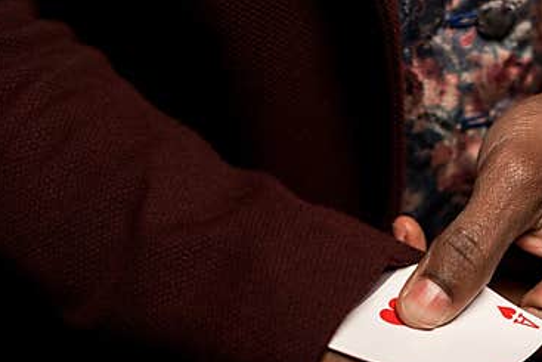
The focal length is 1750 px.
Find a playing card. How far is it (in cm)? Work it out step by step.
Position in the image: (448, 343)
Opposite edges: (338, 331), (539, 346)
Apparent size = sqrt((539 - 338)^2 + (346 - 331)^2) = 202 px
Actual size ≈ 6.5 cm
Depth = focal length * actual size / apparent size = 1750 * 6.5 / 202 = 56.3 cm
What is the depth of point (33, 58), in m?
0.56
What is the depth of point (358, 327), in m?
0.56
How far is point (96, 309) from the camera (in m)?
0.55
